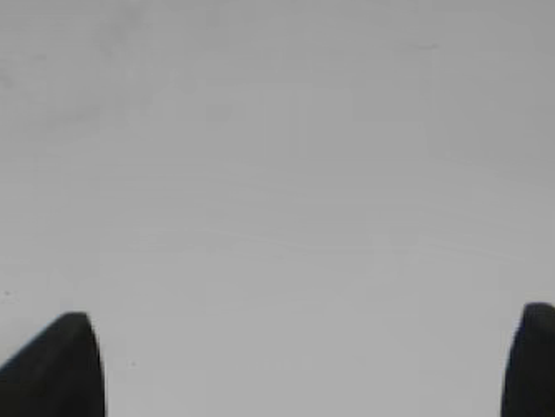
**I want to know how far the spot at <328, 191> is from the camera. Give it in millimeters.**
418 mm

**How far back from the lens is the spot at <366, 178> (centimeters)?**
42.2 cm

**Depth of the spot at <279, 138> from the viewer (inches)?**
17.3 in

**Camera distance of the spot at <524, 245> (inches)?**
15.5 in

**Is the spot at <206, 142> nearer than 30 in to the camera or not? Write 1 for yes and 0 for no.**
1

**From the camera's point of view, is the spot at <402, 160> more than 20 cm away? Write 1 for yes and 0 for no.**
1

